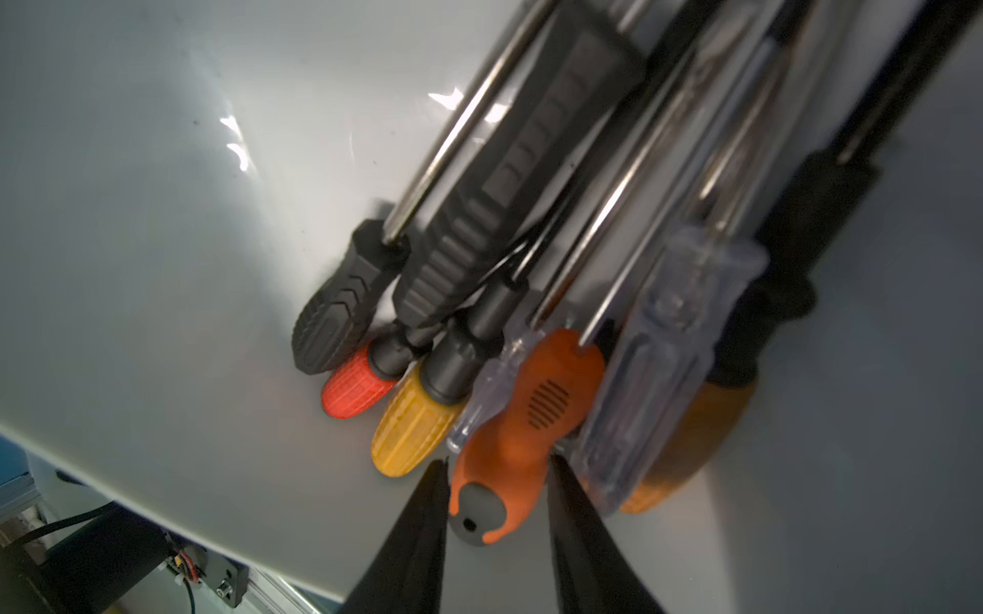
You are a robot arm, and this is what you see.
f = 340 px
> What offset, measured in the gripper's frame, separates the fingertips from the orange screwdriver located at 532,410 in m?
0.007 to the right, 0.017 up, 0.013 forward
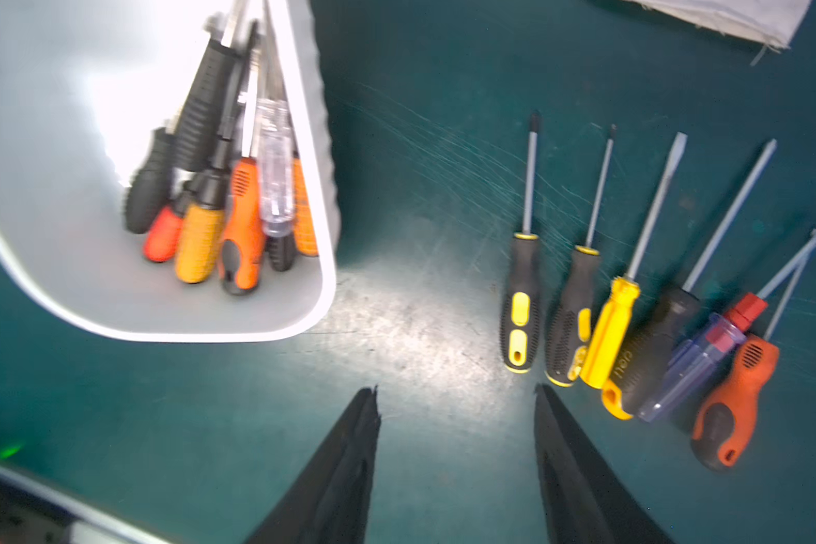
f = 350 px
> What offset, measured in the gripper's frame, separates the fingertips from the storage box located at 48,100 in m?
0.264 to the left, 0.055 up, 0.171 forward
